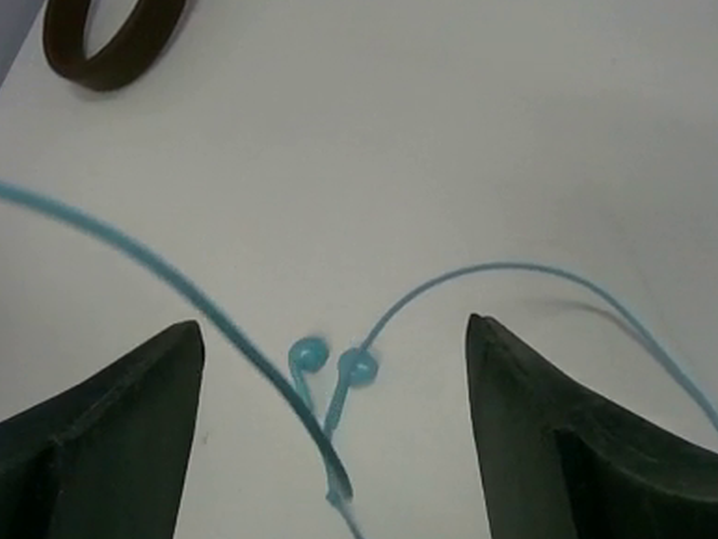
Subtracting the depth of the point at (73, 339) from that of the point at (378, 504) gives -16 cm.
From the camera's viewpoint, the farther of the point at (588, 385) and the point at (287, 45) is the point at (287, 45).
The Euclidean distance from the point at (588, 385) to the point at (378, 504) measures 10 cm.
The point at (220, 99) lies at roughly 45 cm from the camera.
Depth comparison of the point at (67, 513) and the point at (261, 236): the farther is the point at (261, 236).
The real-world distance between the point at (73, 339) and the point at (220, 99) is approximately 18 cm.
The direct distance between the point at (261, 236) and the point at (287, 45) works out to 12 cm.
